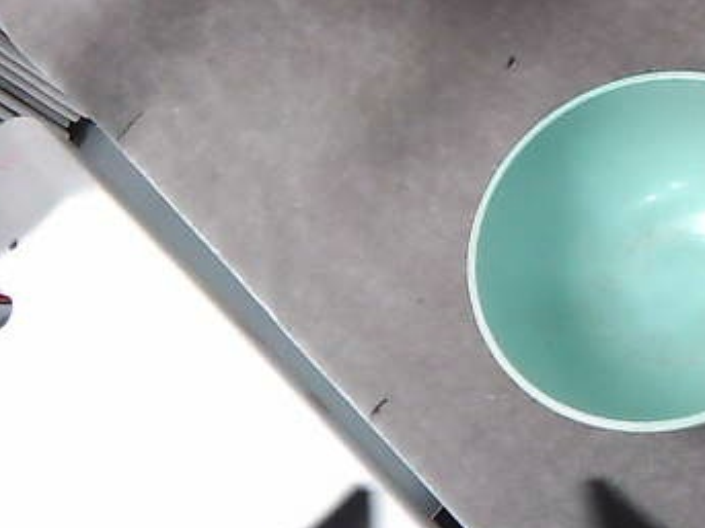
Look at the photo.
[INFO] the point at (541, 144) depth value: 32 cm
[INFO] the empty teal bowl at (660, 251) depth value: 33 cm
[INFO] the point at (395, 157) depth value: 41 cm
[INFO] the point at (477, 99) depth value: 40 cm
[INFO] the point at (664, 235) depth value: 33 cm
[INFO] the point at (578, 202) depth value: 33 cm
